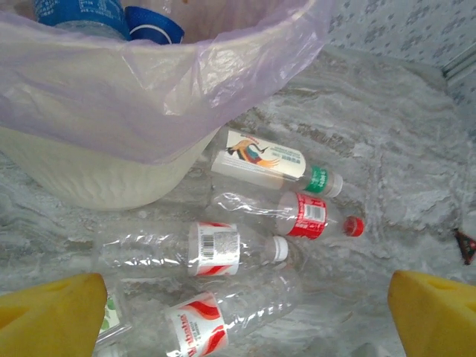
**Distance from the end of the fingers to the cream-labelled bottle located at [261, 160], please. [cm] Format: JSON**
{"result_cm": 29.9}

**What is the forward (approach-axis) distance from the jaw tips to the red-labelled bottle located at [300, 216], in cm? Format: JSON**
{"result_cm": 25.6}

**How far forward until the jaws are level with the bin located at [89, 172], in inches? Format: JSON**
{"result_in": 5.1}

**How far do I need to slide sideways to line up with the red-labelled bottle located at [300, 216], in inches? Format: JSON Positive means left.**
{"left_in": -2.9}

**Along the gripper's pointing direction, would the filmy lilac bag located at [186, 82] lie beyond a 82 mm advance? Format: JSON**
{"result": false}

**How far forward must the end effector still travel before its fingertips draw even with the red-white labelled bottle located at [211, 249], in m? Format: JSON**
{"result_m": 0.188}

